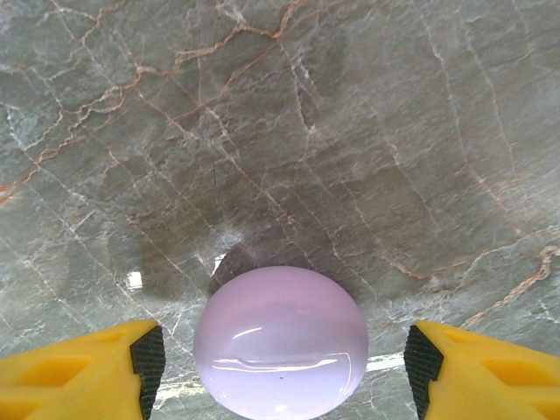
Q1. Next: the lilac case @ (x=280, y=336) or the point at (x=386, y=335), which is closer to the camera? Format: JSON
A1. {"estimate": "lilac case @ (x=280, y=336)"}

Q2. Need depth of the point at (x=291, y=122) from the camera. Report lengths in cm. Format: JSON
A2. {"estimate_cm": 8.6}

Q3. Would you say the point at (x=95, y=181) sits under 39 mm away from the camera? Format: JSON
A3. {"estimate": false}

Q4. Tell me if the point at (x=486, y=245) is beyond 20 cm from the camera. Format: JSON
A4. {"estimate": false}

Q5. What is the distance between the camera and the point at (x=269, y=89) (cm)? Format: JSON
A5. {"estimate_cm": 8.3}

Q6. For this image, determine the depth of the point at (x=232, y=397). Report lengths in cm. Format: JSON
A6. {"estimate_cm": 9.4}

